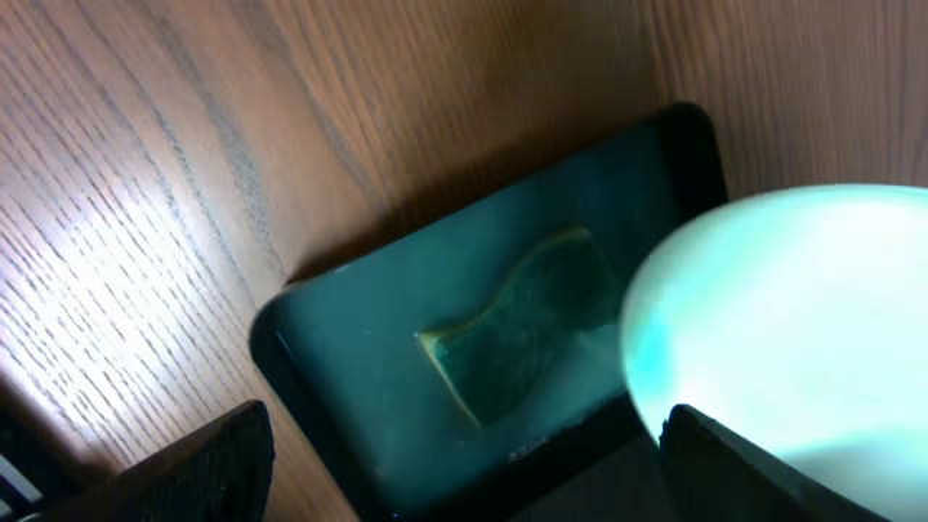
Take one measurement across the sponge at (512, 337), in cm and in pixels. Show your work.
True size ≈ 12.7 cm
Edge pixels: (448, 386), (607, 267)
Apparent size = sqrt((607 - 448)^2 + (386 - 267)^2) = 199 px
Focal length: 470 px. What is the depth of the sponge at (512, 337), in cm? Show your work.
Distance from the camera = focal length * true size / apparent size = 470 * 12.7 / 199 = 30.0 cm
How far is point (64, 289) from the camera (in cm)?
22.1
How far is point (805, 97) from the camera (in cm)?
33.1
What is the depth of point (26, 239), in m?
0.212
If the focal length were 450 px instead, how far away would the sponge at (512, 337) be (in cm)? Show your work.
Distance from the camera = focal length * true size / apparent size = 450 * 12.7 / 199 = 28.7 cm
